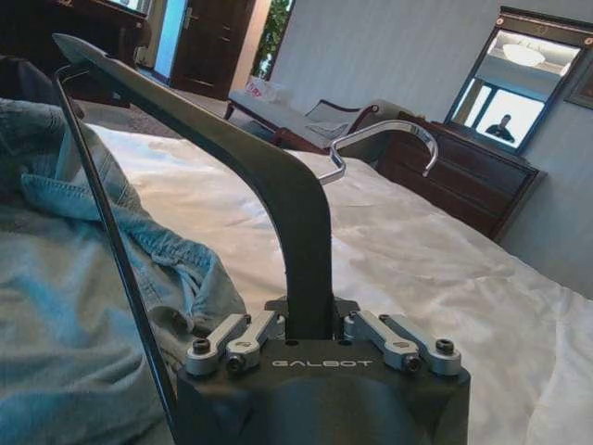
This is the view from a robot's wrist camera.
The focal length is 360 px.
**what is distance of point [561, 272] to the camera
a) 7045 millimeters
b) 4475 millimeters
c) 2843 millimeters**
c) 2843 millimeters

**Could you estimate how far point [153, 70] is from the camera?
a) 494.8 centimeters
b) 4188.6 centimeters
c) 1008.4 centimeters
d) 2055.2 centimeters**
a) 494.8 centimeters

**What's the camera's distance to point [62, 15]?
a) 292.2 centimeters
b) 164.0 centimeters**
a) 292.2 centimeters

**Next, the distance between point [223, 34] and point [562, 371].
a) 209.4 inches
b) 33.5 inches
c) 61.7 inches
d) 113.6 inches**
a) 209.4 inches

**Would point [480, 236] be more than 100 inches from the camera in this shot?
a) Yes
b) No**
b) No

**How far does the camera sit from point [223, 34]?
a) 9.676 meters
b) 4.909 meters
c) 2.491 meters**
b) 4.909 meters

